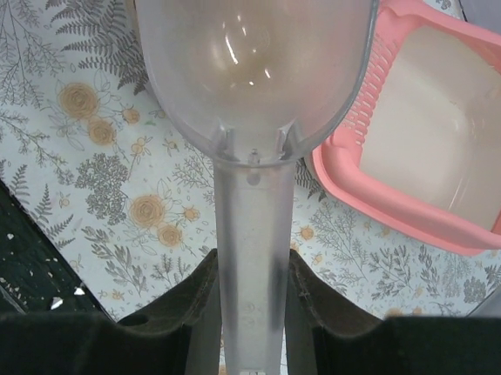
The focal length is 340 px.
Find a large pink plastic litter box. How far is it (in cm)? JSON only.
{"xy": [430, 154], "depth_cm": 57.3}
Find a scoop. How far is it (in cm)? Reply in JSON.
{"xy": [254, 80], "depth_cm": 8.9}
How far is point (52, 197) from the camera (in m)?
0.387
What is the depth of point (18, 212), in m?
0.380
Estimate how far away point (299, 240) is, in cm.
50.4
